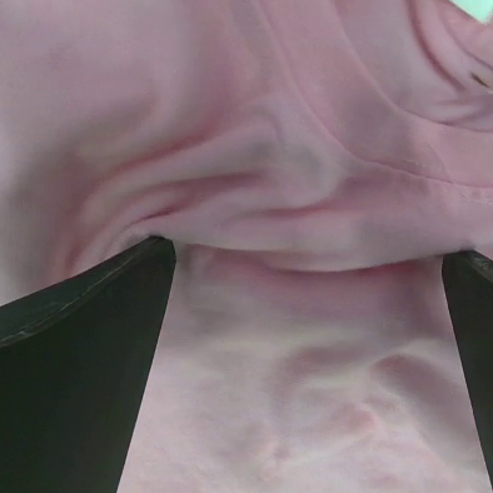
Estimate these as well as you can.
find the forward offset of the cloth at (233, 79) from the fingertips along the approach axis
About 1.1 in
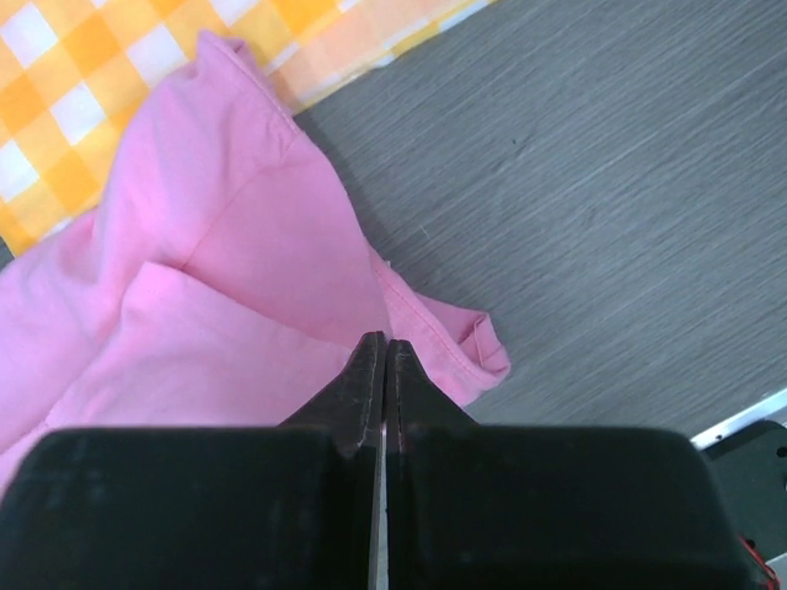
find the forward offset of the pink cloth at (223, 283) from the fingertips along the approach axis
About 3.1 in
